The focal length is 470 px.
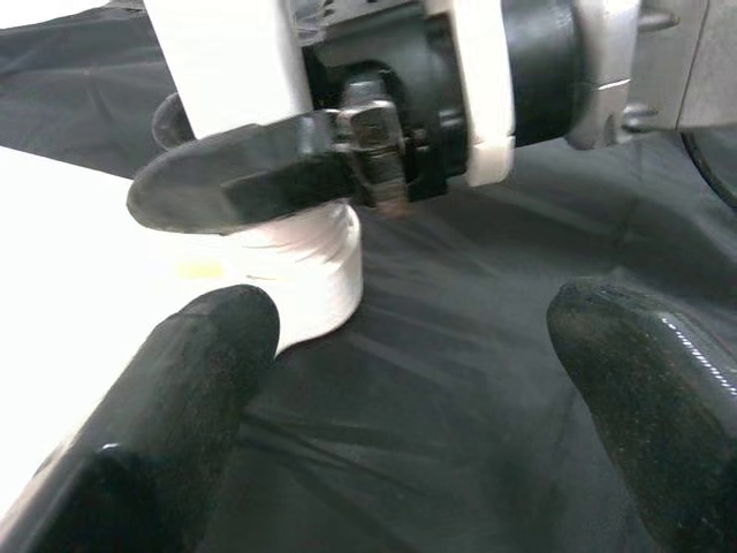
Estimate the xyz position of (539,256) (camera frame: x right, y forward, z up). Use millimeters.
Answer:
(63, 177, 7)

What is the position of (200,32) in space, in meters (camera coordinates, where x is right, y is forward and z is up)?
(-0.036, 0.098, 0.051)

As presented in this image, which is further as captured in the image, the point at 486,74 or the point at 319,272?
the point at 319,272

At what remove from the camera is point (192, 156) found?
0.329 feet

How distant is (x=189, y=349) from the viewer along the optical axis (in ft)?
0.225

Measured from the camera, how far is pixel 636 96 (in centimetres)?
10.8

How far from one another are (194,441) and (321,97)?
8.2cm

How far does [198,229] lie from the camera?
115 millimetres

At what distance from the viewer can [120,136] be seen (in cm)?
25.2

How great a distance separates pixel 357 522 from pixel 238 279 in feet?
0.254

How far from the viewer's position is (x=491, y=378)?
0.144 m

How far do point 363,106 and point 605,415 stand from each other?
0.235ft

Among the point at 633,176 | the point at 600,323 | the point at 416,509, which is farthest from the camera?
the point at 633,176

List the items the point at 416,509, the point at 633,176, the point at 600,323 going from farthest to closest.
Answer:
the point at 633,176
the point at 416,509
the point at 600,323

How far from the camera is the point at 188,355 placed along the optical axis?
6.8 centimetres

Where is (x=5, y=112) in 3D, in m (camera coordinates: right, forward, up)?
(-0.222, 0.282, 0.098)

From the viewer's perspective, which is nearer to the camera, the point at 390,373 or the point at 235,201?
the point at 235,201

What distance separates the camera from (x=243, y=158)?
0.097 meters

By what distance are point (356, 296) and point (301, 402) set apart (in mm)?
39

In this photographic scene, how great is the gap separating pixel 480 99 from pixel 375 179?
0.029 m

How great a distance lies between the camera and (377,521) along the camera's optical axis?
0.391 feet

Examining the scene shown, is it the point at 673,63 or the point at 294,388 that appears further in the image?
the point at 294,388

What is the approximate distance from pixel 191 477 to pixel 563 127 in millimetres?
106
